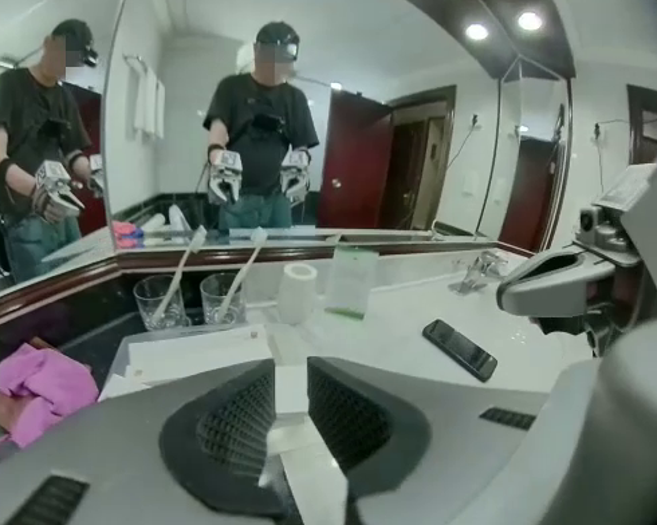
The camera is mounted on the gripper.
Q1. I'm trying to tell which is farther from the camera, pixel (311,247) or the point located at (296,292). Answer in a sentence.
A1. Looking at pixel (311,247) and the point located at (296,292), the one further back is pixel (311,247).

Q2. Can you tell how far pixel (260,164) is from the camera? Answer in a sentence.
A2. Looking through the camera, pixel (260,164) is about 834 mm away.

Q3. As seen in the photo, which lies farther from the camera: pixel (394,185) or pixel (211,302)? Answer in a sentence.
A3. When pixel (394,185) and pixel (211,302) are compared by camera distance, the farther is pixel (394,185).

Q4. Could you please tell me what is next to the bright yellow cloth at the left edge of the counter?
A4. The cloth at the left edge is pink rather than yellow, and a tray with white items in it is next to it.

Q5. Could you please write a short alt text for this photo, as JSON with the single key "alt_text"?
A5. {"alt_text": "Wrist-camera view of a gripper over a bathroom counter, with a large mirror behind it reflecting a person in a cap."}

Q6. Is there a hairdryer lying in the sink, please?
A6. No, there isn't.

